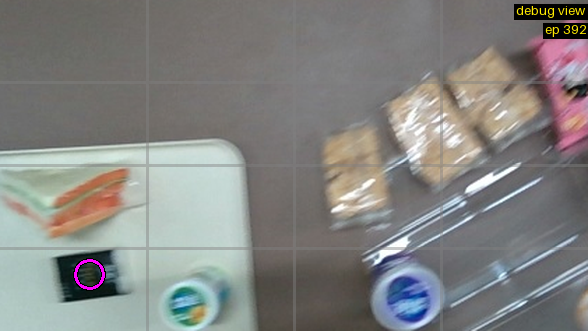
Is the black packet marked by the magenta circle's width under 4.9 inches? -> yes
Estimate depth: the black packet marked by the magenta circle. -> The camera is 24.1 inches from the black packet marked by the magenta circle.
